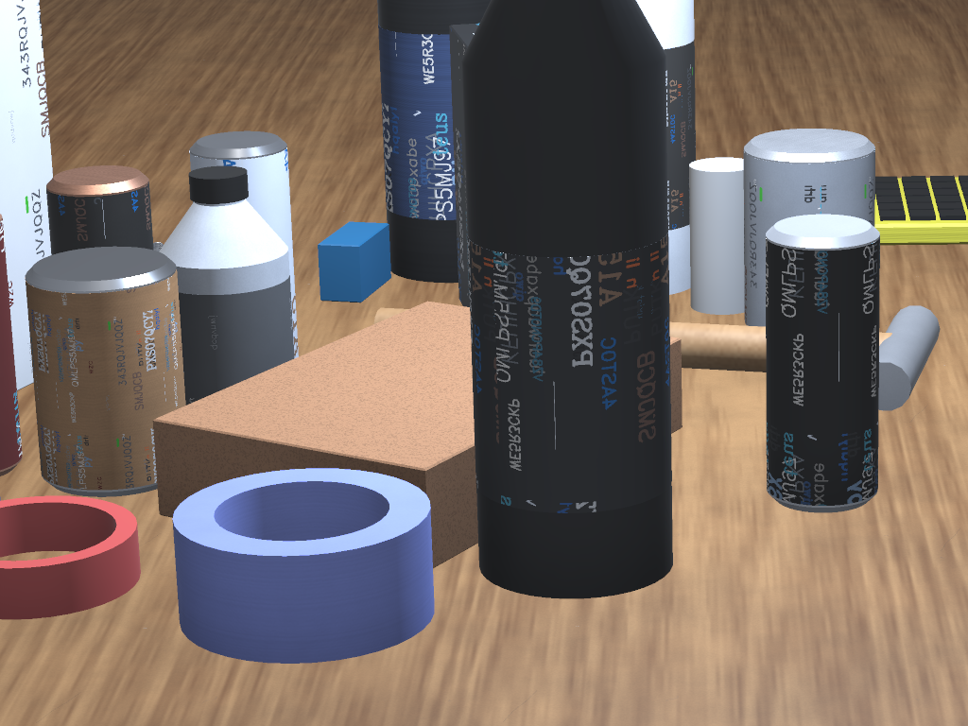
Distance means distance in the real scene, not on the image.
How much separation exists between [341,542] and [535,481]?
9.8 centimetres

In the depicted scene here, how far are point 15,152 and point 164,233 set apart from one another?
0.36m

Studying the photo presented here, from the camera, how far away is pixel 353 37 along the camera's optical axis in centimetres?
258.9

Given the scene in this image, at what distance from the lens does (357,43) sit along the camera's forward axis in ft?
8.40

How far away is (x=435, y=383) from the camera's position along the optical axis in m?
1.40

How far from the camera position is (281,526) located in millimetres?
1276

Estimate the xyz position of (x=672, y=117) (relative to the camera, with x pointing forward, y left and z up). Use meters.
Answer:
(1.696, -0.112, 0.145)

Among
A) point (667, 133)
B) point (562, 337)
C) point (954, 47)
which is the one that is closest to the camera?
point (562, 337)

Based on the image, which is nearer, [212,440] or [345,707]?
[345,707]

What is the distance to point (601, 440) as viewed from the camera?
1.24 meters

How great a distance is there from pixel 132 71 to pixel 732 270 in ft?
3.06

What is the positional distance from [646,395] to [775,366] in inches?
4.65

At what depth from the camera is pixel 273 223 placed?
5.083 ft

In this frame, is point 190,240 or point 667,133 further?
point 667,133

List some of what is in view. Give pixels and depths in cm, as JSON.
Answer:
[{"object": "can", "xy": [822, 362], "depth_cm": 132.5}, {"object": "cylinder", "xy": [717, 235], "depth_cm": 166.7}]

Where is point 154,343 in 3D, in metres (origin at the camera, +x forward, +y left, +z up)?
(1.391, 0.160, 0.009)

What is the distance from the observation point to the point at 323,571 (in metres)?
1.19

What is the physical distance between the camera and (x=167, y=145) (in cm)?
217.7
